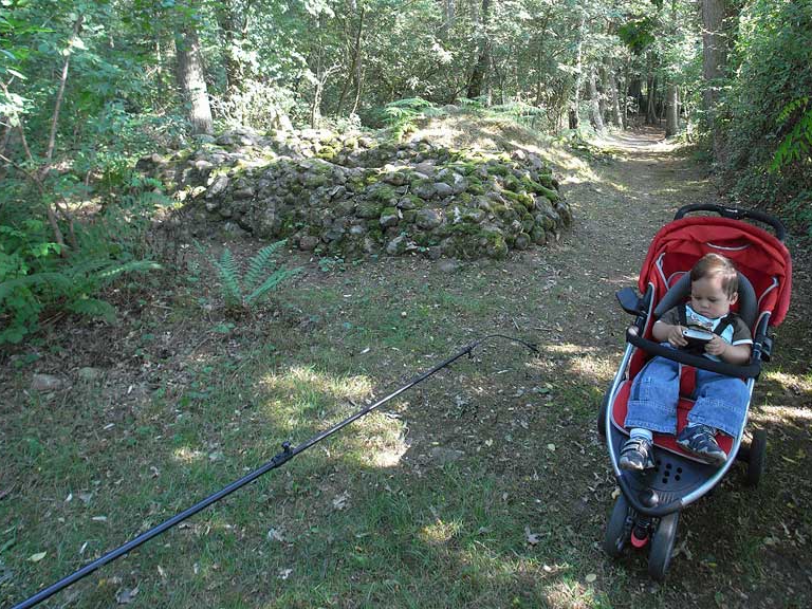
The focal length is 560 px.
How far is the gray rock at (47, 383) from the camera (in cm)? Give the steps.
Edge pixels: (30, 383), (64, 383)
Actual span ≈ 24.6 cm
Apparent span = 64 - 30 = 34 px
Distance from the camera = focal length · actual span / apparent span = 560 · 24.6 / 34 = 405.2 cm
